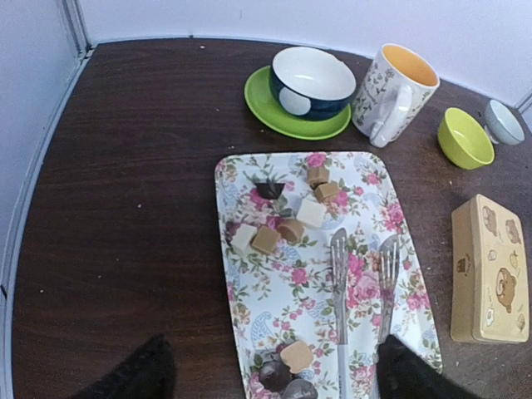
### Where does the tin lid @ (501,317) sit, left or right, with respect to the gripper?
right

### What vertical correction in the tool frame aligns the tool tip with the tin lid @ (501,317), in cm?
down: 13.3 cm

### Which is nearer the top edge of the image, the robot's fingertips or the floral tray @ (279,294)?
the floral tray @ (279,294)

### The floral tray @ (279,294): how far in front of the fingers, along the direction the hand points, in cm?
14.0 cm

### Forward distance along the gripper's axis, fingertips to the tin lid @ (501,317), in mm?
104 mm

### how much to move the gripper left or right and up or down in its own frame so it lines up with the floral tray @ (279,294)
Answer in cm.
right: 0.3 cm, down: 9.8 cm

